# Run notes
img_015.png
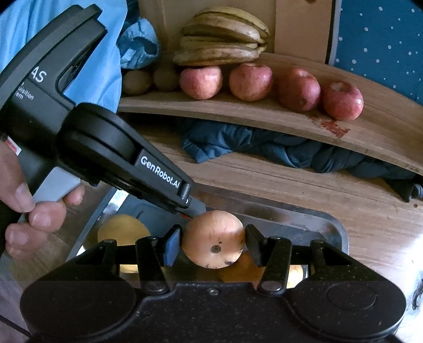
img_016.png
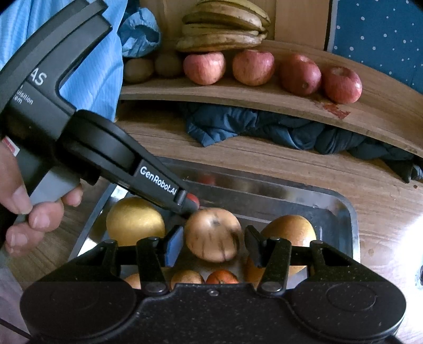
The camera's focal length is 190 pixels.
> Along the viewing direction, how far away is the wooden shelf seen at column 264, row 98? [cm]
25.7 cm
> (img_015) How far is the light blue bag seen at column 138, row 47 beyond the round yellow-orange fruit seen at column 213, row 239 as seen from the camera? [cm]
15.6 cm
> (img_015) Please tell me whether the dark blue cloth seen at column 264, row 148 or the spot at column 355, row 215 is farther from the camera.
the dark blue cloth seen at column 264, row 148
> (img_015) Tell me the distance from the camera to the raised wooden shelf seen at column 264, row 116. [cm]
25.6 cm
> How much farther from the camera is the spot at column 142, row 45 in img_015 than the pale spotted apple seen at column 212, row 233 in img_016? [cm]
14.7 cm
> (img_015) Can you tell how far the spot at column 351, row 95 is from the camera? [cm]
20.7 cm
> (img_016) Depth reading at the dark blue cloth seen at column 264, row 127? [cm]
28.6 cm
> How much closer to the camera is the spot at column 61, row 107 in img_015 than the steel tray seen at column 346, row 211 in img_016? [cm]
12.7 cm
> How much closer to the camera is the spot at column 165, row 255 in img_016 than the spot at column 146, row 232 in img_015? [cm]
8.9 cm
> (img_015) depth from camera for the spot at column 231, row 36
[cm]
22.1 cm
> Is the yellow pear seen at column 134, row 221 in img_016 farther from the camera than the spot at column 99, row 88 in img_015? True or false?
false
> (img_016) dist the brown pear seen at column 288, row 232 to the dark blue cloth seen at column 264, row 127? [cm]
18.4 cm
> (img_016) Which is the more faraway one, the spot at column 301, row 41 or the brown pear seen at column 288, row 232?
the spot at column 301, row 41
